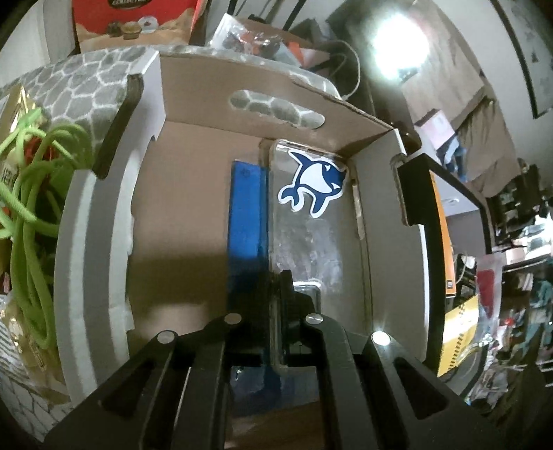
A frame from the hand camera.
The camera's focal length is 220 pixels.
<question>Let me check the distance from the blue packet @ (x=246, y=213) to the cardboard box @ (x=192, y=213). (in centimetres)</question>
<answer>3.4 centimetres.</answer>
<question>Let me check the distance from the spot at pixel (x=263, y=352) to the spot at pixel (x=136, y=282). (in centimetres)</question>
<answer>8.2 centimetres.</answer>
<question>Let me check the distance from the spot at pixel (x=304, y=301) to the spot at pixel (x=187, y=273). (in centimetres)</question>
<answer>6.7 centimetres.</answer>
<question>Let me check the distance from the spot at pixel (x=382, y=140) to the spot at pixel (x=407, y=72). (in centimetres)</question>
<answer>37.1 centimetres.</answer>
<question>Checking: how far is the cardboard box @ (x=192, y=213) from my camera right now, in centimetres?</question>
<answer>12.3 centimetres.</answer>
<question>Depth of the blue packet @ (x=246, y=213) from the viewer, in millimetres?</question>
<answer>134 millimetres.</answer>
